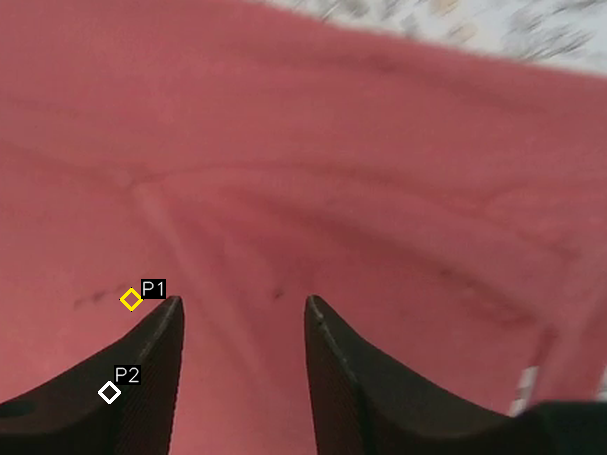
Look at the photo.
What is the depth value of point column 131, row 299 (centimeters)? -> 29.9 cm
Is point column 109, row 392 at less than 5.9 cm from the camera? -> No
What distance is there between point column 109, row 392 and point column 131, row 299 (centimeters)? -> 23.0 cm
